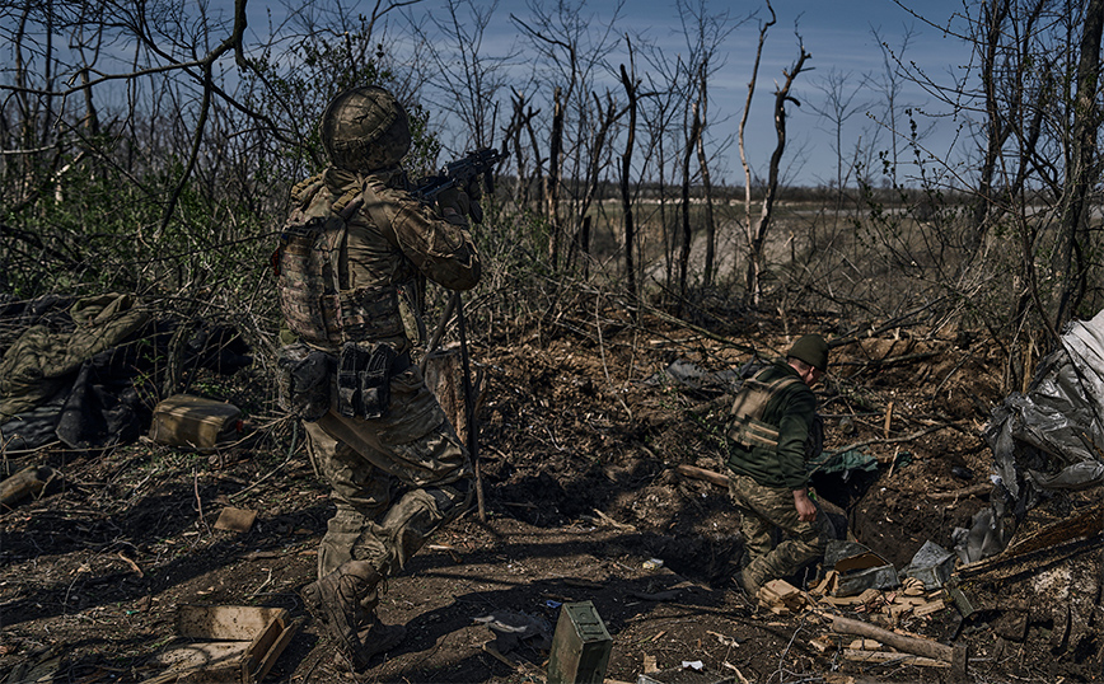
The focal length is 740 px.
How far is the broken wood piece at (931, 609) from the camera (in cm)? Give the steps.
Edge pixels: (912, 613), (944, 603)
Real size: about 16.4 cm
Size in pixels = sqrt((944 - 912)^2 + (613 - 603)^2) = 34 px
Distance = focal length * real size / size in pixels = 740 * 16.4 / 34 = 356.9 cm
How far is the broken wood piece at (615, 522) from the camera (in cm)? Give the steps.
Edge pixels: (592, 510), (636, 530)
Real size: about 31.6 cm
Size in pixels = sqrt((636 - 592)^2 + (530 - 510)^2) = 48 px
Distance = focal length * real size / size in pixels = 740 * 31.6 / 48 = 487.2 cm
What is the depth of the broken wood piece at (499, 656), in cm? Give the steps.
Edge pixels: (483, 643), (518, 666)
Real size: about 17.0 cm
Size in pixels = sqrt((518 - 483)^2 + (666 - 643)^2) = 42 px
Distance = focal length * real size / size in pixels = 740 * 17.0 / 42 = 299.5 cm
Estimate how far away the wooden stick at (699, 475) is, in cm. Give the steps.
Edge pixels: (677, 467), (728, 482)
Real size: about 38.7 cm
Size in pixels = sqrt((728 - 677)^2 + (482 - 467)^2) = 53 px
Distance = focal length * real size / size in pixels = 740 * 38.7 / 53 = 540.3 cm
